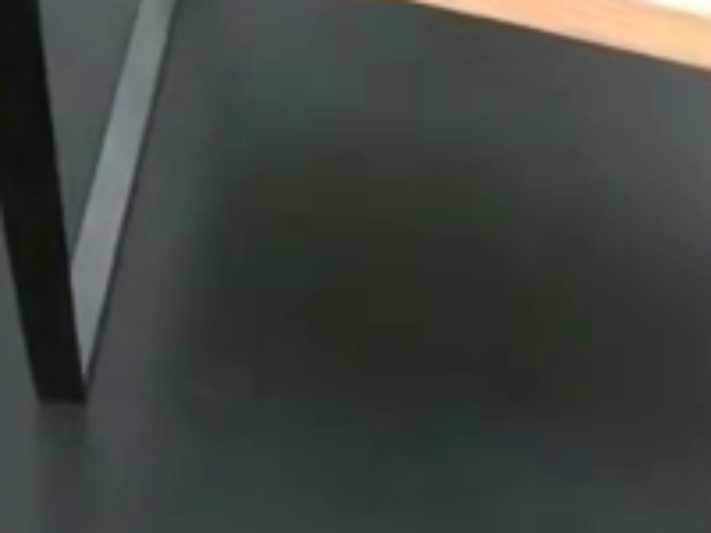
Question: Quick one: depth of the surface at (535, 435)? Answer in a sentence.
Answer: It's roughly 0.315 m from the lens.

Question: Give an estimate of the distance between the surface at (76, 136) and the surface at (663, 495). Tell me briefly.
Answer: Approximately 0.192 m.

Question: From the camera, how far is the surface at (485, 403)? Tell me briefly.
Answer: About 0.319 m from the camera.

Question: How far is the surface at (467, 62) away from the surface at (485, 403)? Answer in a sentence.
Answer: That's roughly 0.135 m.

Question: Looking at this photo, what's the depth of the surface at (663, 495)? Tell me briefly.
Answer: Estimated at 0.307 m.

